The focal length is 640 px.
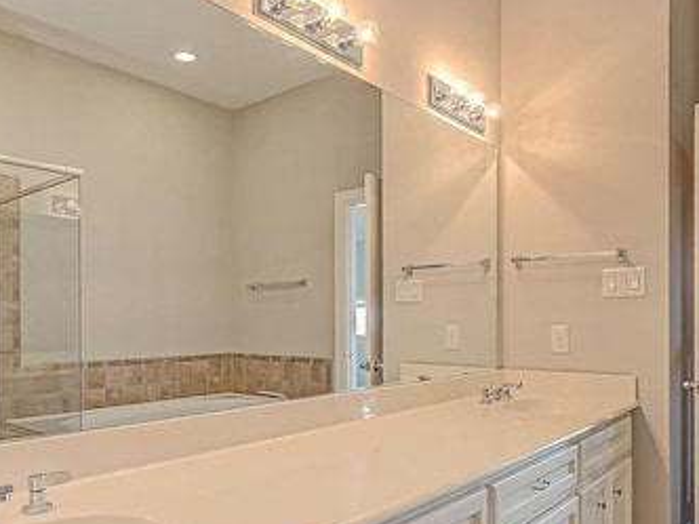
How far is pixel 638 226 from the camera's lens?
2770 millimetres

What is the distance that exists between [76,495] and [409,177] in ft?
5.71

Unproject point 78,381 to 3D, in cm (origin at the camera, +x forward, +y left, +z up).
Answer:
(129, 58, -26)

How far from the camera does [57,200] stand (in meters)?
1.30

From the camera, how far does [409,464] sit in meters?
1.49

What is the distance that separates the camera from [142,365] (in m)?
1.42

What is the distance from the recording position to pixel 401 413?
227 cm

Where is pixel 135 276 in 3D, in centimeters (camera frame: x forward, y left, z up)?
(143, 49, -4)

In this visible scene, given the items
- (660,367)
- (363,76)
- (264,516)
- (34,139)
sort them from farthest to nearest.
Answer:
(660,367) → (363,76) → (34,139) → (264,516)

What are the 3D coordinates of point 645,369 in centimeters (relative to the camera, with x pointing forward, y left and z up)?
(270, -119, -45)

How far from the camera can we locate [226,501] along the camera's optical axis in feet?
3.76

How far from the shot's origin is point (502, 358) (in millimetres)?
3012

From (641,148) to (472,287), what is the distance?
86 centimetres

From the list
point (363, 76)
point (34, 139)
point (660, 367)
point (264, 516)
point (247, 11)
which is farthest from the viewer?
point (660, 367)

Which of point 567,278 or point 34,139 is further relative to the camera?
point 567,278

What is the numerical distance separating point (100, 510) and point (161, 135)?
34.9 inches

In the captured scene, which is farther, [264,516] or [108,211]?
[108,211]

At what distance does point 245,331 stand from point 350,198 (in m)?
0.67

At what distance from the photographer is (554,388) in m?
2.86

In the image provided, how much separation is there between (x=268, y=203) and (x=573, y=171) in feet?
5.51

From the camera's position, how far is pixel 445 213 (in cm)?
275

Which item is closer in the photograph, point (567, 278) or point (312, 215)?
point (312, 215)

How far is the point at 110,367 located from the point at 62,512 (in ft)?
1.23
